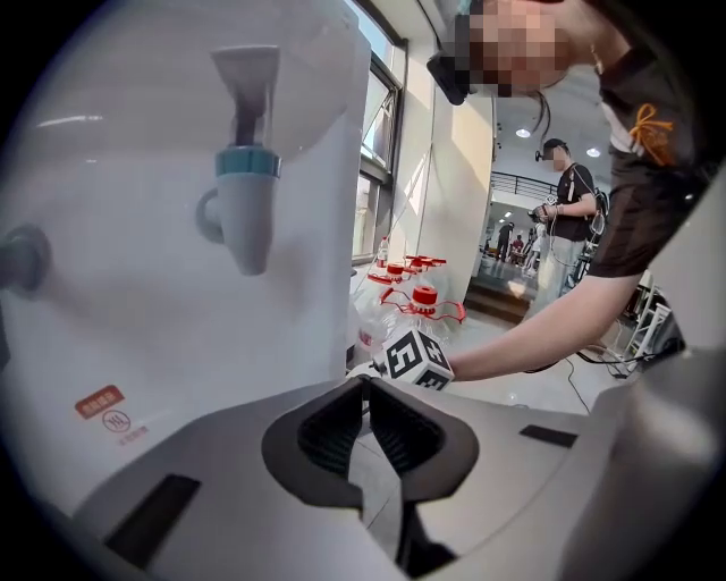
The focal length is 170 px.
(1) what is distance of the point at (x=462, y=339) to the camera
Solution: Roughly 1.13 meters from the viewpoint.
(2) Distance from camera: which is greater, the point at (x=269, y=350) or the point at (x=209, y=295)?
Solution: Looks like the point at (x=269, y=350).
(3) Judging by depth only, is the point at (x=464, y=158) nearer to the viewer than the point at (x=408, y=326)? Reply YES or NO.
Solution: NO.
(4) Report the depth value at the point at (x=218, y=313).
Solution: Around 0.08 meters.
(5) Is distance camera to the point at (x=242, y=375) smaller than 0.2 meters? Reply YES or NO.
Solution: YES.
